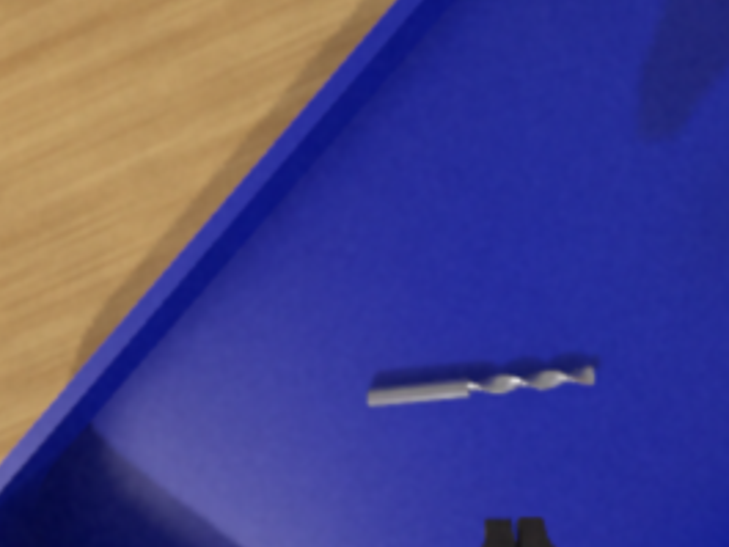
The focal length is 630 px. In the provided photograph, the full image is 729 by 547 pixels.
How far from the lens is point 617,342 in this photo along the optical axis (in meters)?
0.176

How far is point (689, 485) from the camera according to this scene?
0.180 meters

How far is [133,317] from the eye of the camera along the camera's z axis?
0.515ft

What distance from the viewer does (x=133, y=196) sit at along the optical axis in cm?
19.1

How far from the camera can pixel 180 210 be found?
19.0 cm

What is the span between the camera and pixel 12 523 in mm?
195

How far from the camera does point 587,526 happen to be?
0.185 metres

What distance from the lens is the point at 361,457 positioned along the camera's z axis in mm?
191
